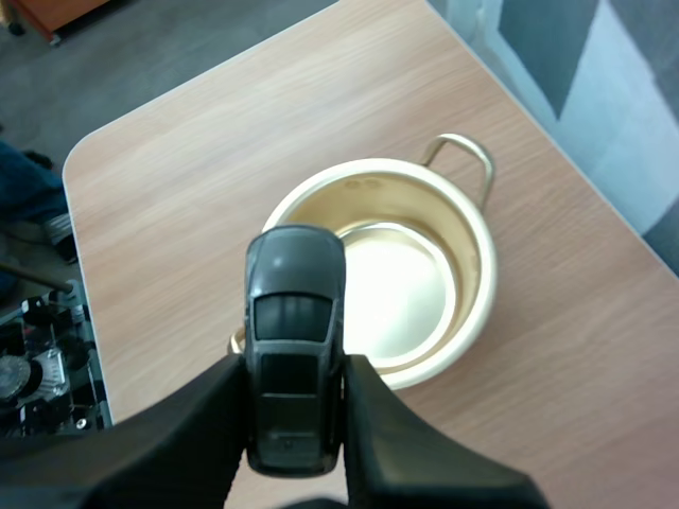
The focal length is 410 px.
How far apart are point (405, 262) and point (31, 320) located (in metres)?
0.881

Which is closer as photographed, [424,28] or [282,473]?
[282,473]

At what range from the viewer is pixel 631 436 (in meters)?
0.273

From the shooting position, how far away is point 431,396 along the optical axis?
306mm

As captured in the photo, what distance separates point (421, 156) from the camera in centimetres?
37.8

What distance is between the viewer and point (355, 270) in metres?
0.348

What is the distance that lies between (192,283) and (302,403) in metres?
0.305

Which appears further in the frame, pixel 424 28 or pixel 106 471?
pixel 424 28

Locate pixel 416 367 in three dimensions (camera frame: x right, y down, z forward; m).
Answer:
(0.045, 0.066, 0.249)

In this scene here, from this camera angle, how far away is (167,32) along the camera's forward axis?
1469 millimetres

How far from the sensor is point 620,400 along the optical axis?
0.281 m

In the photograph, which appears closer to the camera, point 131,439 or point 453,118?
point 131,439

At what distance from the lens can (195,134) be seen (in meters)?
0.442

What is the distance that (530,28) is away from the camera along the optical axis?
0.406 meters

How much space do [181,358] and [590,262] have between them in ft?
1.130

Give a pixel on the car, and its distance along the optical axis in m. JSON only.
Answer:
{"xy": [296, 306], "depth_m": 0.102}

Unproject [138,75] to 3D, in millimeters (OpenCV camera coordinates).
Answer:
(-710, -640, 1422)

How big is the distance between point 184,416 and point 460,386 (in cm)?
26.5

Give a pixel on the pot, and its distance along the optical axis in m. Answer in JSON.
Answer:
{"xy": [471, 318], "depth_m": 0.253}
